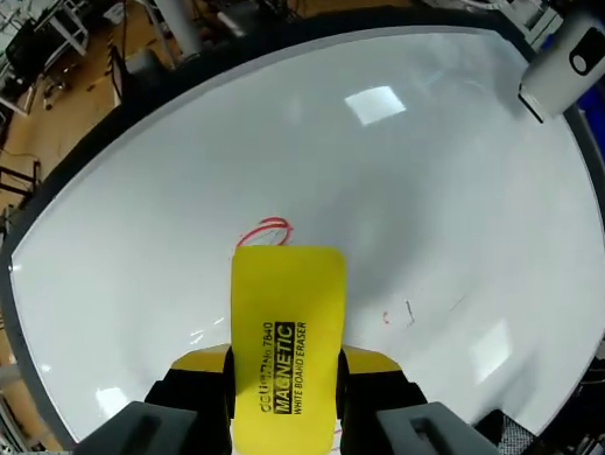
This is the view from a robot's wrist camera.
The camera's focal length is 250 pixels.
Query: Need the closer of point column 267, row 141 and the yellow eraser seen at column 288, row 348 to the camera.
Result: the yellow eraser seen at column 288, row 348
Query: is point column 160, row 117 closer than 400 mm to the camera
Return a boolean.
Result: true
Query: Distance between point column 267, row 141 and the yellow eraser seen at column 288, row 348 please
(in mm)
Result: 141 mm
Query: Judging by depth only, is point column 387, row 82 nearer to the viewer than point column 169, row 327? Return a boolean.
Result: false
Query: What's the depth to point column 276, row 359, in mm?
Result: 85 mm
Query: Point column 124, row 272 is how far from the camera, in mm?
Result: 158 mm
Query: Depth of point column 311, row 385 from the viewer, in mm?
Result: 83 mm
